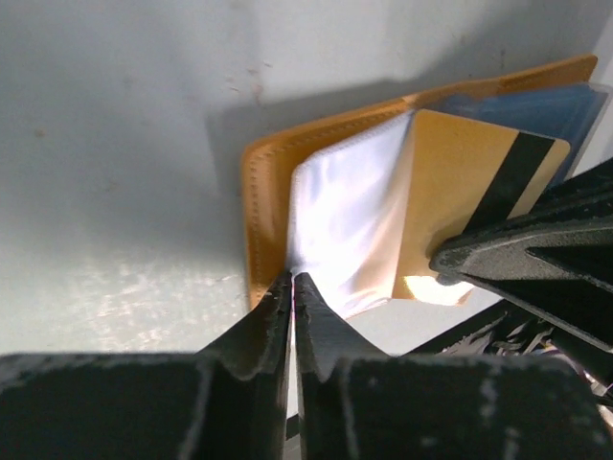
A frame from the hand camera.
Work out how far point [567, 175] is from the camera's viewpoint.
16.8 cm.
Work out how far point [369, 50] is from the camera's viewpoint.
11.8 cm.
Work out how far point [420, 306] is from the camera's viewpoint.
23.7 cm.
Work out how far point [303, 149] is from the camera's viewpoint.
12.3 cm.
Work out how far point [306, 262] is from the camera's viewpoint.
14.8 cm.
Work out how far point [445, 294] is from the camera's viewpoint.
19.2 cm.
